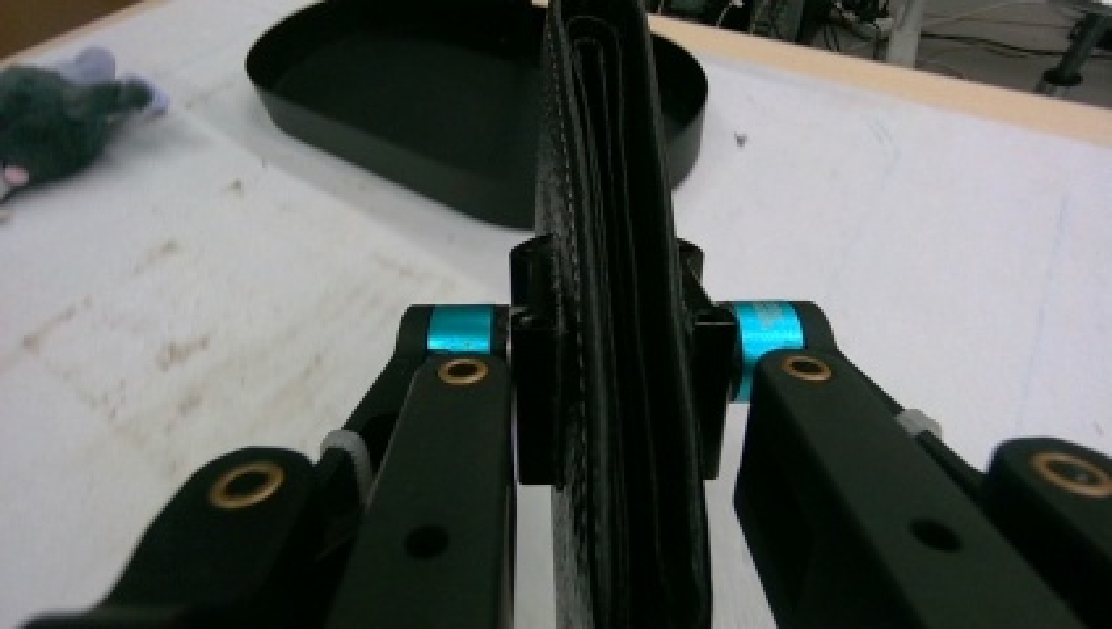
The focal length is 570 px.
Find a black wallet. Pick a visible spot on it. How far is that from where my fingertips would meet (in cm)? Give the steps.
Where the fingertips would meet: pixel (600, 347), depth ~ 11.2 cm
Black wallet: pixel (609, 237), depth ~ 8.8 cm
Ahead = object depth - fingertip depth = 8.8 - 11.2 = -2.4 cm
Right of the fingertips ~ 0.0 cm
Down from the fingertips ~ -1.8 cm
Total distance = sqrt(ahead**2 + right**2 + down**2) = sqrt((-2.4)**2 + 0.0**2 + (-1.8)**2) = 3.0 cm
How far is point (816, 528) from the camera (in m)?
0.06
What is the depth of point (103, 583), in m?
0.18
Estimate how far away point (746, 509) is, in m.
0.08
